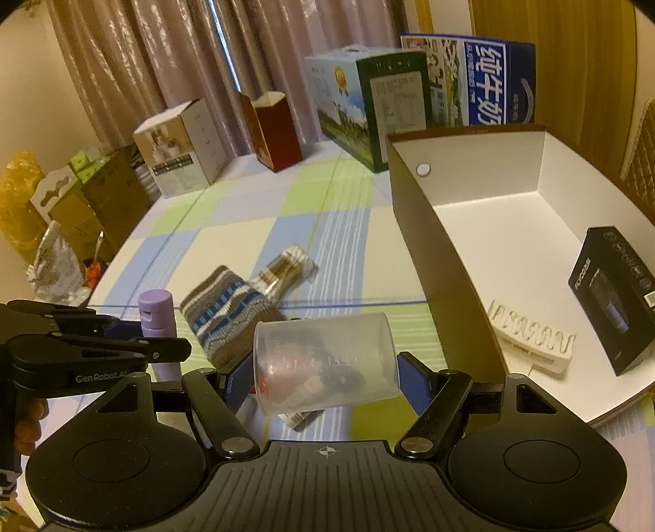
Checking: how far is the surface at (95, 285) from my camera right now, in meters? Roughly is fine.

Roughly 0.87m.

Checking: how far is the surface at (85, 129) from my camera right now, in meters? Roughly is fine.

Roughly 1.28m.

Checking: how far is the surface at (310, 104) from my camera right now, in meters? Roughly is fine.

Roughly 1.27m.

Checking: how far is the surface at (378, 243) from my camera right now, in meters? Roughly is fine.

Roughly 0.38m.

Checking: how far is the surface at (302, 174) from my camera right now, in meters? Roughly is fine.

Roughly 0.55m.

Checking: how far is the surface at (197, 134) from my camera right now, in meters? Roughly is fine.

Roughly 0.55m.

